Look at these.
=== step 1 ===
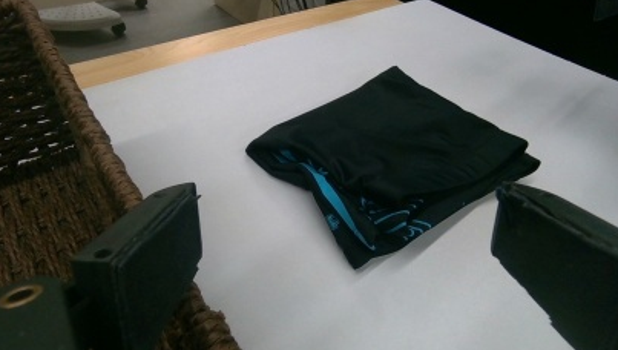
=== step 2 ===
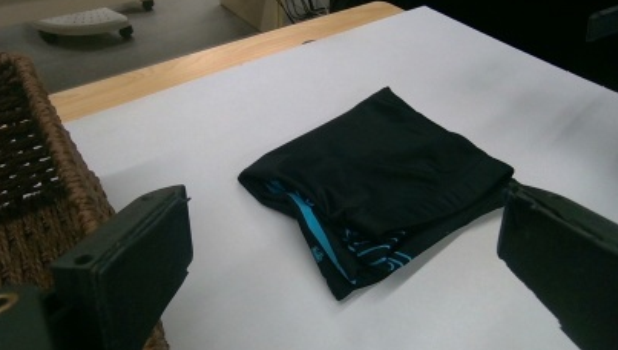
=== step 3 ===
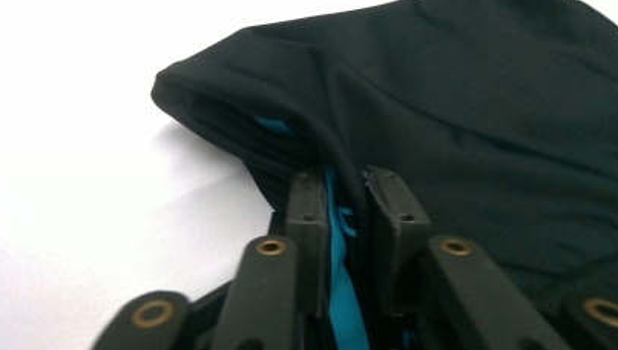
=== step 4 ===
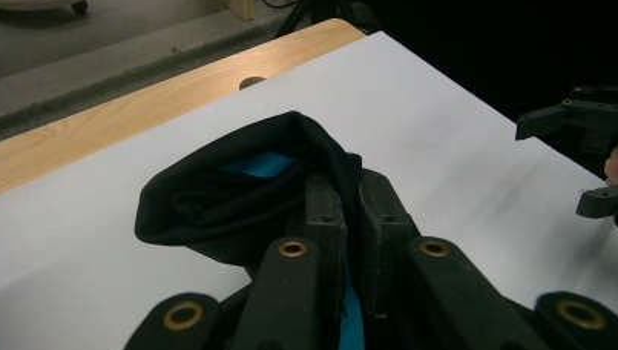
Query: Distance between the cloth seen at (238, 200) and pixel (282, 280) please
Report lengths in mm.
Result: The distance separating the cloth seen at (238, 200) and pixel (282, 280) is roughly 64 mm.
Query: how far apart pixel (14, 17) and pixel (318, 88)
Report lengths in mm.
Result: A string stretched from pixel (14, 17) to pixel (318, 88) would measure 1752 mm.
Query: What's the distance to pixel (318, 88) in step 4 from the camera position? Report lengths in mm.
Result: By my estimate, pixel (318, 88) in step 4 is 474 mm from the camera.
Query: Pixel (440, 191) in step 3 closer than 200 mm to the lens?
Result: yep
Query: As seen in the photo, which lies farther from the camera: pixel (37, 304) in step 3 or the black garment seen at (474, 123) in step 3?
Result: When pixel (37, 304) in step 3 and the black garment seen at (474, 123) in step 3 are compared by camera distance, the farther is the black garment seen at (474, 123) in step 3.
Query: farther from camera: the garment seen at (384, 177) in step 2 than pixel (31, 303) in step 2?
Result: yep
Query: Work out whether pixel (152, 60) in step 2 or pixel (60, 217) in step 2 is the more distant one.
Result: Between pixel (152, 60) in step 2 and pixel (60, 217) in step 2, the one lying at greater depth is pixel (152, 60) in step 2.
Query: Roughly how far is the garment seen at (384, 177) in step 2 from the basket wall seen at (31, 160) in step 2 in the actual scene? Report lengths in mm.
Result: In the real scene, the garment seen at (384, 177) in step 2 and the basket wall seen at (31, 160) in step 2 are separated by 281 mm, point to point.
